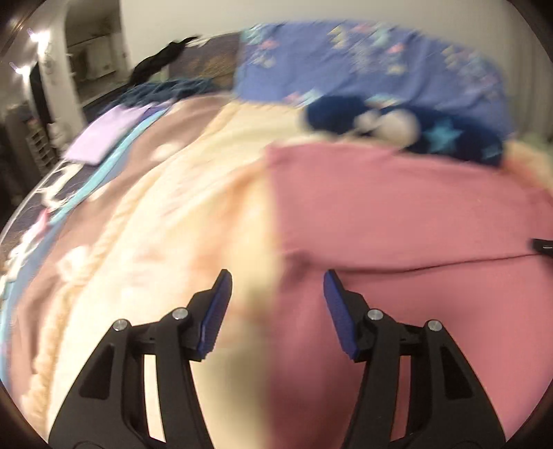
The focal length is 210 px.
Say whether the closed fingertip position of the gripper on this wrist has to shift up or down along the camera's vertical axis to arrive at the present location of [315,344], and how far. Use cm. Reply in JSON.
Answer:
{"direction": "down", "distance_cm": 3.7}

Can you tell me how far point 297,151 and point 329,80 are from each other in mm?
742

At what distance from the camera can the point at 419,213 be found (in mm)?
156

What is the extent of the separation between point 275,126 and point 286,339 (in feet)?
1.322

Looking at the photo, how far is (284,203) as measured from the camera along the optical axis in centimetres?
18.2

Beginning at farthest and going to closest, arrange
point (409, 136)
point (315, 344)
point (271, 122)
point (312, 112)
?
point (271, 122) > point (312, 112) > point (409, 136) > point (315, 344)

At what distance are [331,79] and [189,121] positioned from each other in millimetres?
616

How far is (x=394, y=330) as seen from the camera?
63mm

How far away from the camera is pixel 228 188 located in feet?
0.690

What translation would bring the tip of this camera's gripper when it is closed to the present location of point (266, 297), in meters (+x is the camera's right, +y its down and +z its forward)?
(-0.006, 0.016, -0.002)

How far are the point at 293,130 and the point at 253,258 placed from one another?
300mm

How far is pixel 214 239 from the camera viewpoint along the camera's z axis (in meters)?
0.173

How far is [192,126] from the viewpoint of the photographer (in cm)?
46.8

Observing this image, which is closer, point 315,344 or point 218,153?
point 315,344

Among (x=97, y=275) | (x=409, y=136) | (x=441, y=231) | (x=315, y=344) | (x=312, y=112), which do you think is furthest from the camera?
(x=312, y=112)

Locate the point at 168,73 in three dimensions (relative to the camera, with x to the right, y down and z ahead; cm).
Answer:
(-62.4, -84.8, 90.5)

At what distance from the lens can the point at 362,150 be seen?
0.234 m

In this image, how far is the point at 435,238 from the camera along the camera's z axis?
0.449 feet

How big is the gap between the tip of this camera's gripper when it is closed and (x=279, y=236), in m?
0.036

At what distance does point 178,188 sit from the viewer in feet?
0.814

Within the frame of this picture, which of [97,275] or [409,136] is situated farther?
[409,136]

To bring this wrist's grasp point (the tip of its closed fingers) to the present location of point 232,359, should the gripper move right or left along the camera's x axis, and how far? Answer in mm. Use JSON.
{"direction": "left", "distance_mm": 25}

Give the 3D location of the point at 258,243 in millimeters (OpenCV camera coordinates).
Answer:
(-13, 19, 161)

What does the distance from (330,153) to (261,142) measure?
157 millimetres

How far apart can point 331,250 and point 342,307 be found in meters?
0.060

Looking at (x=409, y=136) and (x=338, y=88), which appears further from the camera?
(x=338, y=88)

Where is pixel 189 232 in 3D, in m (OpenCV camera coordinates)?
(-0.079, 0.012, 0.183)
